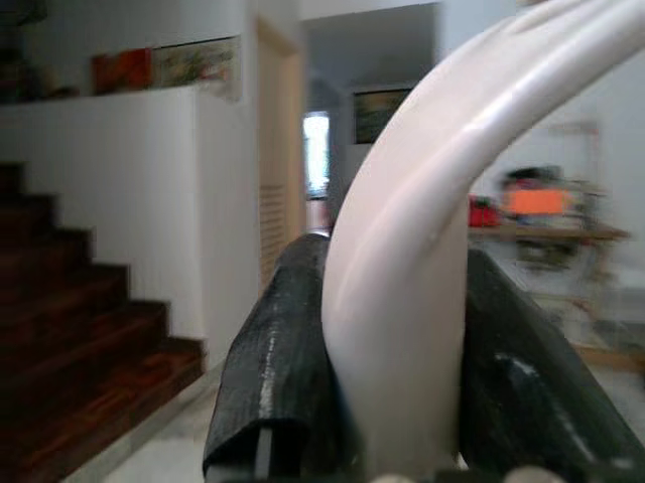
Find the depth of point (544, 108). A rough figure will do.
3 inches
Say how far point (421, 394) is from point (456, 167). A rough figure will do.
2 inches
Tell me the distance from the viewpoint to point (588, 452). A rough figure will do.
3 inches
